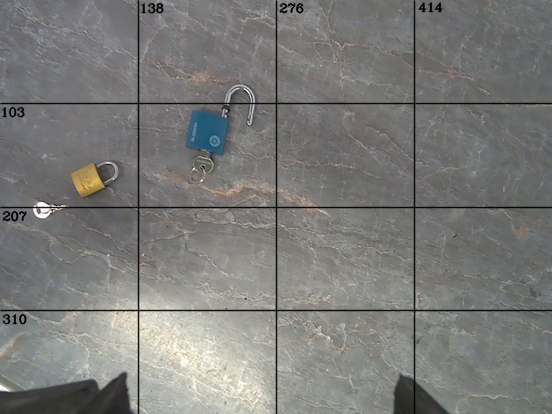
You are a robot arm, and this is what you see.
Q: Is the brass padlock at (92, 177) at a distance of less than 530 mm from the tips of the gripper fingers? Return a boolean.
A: True
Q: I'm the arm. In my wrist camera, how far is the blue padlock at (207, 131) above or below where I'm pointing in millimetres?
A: In the end effector frame, the vertical misalignment between the approach axis and the blue padlock at (207, 131) is 26 mm up.
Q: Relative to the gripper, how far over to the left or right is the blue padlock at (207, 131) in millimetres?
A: For the fingers to line up with the blue padlock at (207, 131), the hand should shift 50 mm to the left.
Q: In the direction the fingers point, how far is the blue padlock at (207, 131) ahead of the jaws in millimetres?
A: The approach depth from the fingertips to the blue padlock at (207, 131) is about 246 mm.
